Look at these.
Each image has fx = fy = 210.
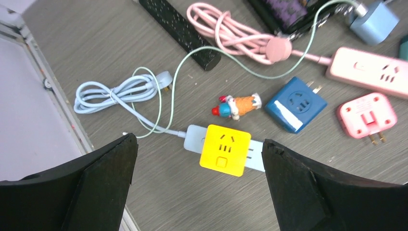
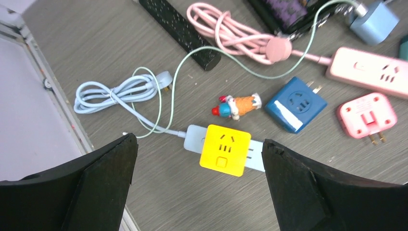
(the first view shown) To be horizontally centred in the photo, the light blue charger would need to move left.
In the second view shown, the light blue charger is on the right.
